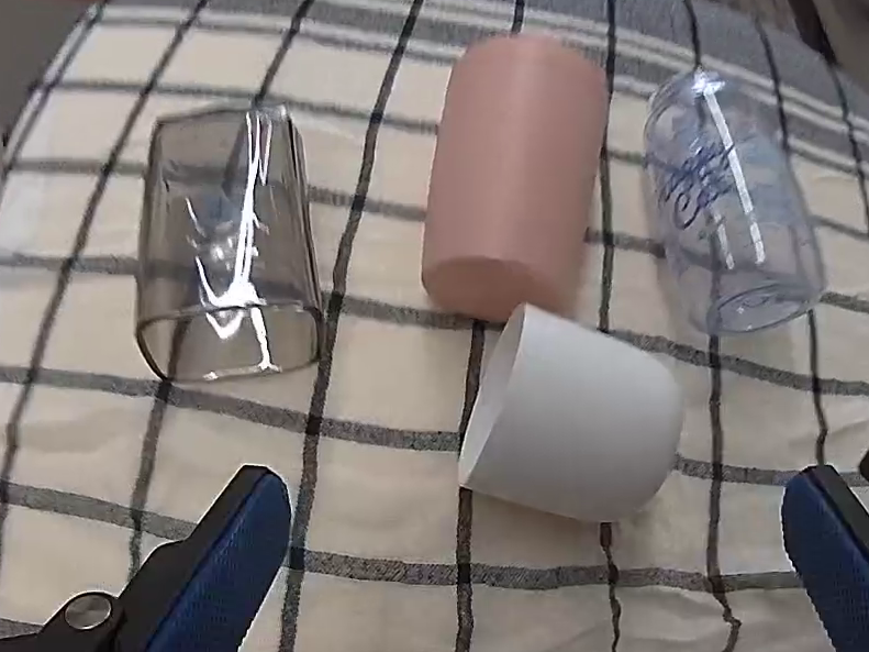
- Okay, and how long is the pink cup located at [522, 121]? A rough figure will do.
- 5 inches.
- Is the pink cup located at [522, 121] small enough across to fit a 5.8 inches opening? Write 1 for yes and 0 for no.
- 1
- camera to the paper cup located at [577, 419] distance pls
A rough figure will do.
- 8 inches.
